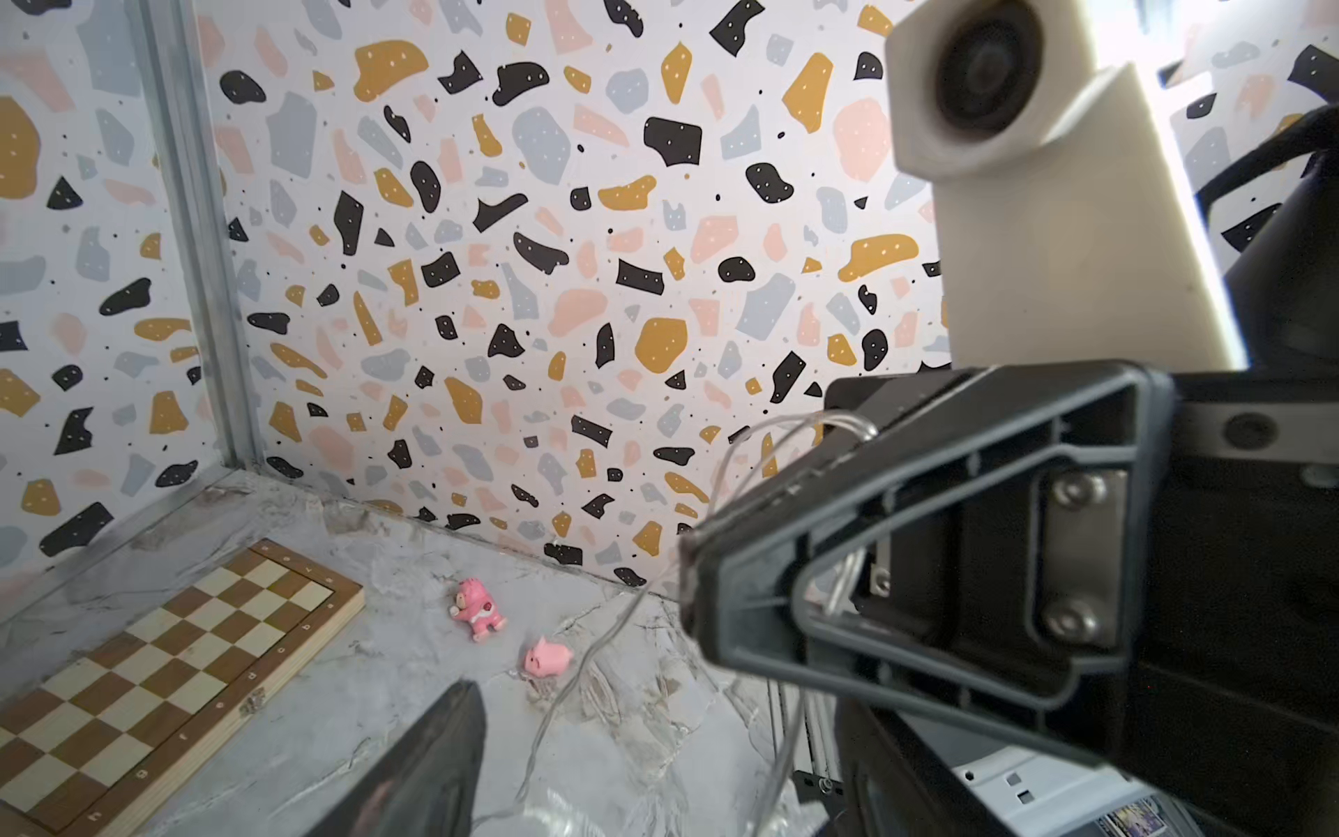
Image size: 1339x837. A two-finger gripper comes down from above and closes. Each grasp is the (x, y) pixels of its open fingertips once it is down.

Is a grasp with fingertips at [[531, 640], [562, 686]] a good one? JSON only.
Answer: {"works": true}

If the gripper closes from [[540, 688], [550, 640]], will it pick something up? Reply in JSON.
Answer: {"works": true}

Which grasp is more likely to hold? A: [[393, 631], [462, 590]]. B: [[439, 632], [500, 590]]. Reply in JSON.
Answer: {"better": "B", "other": "slips"}

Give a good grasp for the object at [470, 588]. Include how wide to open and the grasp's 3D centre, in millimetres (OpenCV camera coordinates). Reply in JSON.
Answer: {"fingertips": [[448, 639], [494, 587]], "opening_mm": 76, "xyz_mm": [-209, 183, 521]}

